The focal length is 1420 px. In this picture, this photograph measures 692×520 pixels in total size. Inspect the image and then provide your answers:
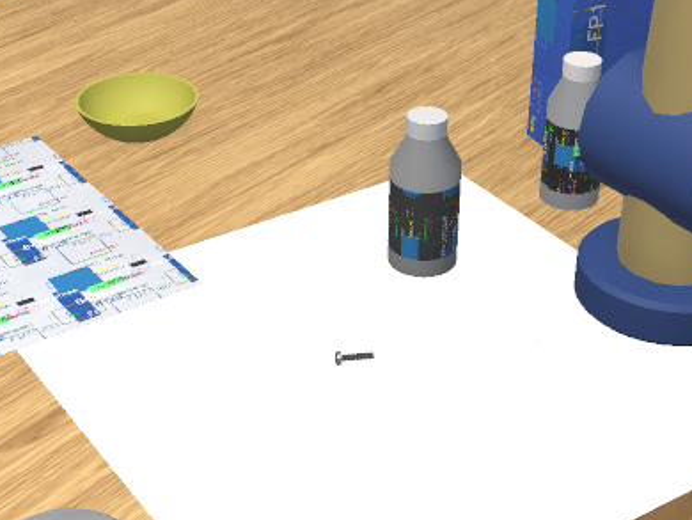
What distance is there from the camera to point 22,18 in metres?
1.511

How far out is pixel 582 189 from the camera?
45.59 inches

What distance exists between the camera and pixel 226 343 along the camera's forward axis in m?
1.007

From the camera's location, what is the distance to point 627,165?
974mm

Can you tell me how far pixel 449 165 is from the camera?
41.00 inches

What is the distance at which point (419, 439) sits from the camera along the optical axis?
91.6 cm

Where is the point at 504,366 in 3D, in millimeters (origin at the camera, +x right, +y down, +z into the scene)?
(110, 74, 984)

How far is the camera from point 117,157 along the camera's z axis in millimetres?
1247

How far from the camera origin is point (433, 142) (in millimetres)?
1035
